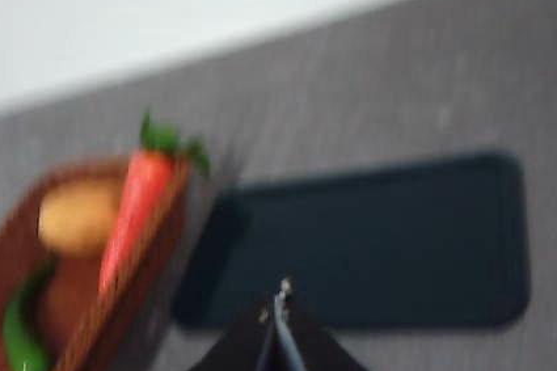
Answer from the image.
With the potato in the right hand and the dark tray located at x=371, y=243 in the left, each pinched across its width, which hand has the larger gap between its fingers, right arm or left arm?

left arm

Is it false that the potato sits left of the photo's centre?

no

If a lid made to fit the dark tray located at x=371, y=243 were put over the potato, would it be too small?

no

To tow the dark tray located at x=371, y=243 closer to the centre of the photo, which side of it should the rope be tied to, right or left?

left

